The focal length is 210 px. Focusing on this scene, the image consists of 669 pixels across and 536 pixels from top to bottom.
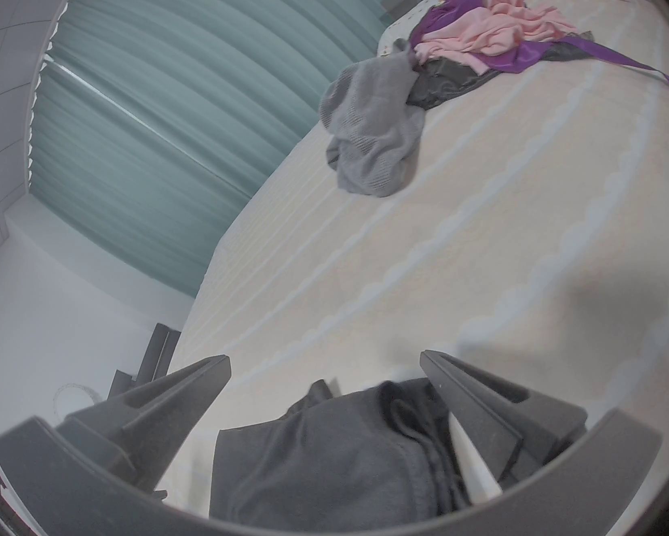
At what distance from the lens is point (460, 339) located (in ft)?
0.385

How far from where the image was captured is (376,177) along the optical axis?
0.208 metres

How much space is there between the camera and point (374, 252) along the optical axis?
0.686 feet

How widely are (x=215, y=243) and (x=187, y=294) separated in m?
0.954

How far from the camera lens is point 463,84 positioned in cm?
20.3

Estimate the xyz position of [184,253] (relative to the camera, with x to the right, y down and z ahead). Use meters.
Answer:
(-1.485, -0.123, 1.772)

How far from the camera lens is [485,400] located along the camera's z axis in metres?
0.052

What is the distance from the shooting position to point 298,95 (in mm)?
1045

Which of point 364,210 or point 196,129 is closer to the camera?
point 364,210

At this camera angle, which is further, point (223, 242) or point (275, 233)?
point (223, 242)

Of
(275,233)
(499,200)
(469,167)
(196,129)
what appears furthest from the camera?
(196,129)

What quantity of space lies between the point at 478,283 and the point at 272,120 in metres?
1.475

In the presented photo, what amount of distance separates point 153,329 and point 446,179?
2788mm

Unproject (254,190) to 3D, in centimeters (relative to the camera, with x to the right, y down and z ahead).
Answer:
(-60.9, -58.7, 145.5)

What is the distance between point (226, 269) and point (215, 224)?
1.167 metres

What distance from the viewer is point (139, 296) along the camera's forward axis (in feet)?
5.595

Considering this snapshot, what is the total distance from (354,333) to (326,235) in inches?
6.16

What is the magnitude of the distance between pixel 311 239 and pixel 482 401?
294 mm

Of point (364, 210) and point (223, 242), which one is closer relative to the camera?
point (364, 210)

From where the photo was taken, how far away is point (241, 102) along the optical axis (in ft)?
3.323

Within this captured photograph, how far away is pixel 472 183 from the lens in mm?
156

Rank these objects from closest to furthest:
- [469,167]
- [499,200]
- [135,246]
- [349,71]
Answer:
[499,200] < [469,167] < [349,71] < [135,246]

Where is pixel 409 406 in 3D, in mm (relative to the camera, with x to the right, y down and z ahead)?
(43, 79, 105)
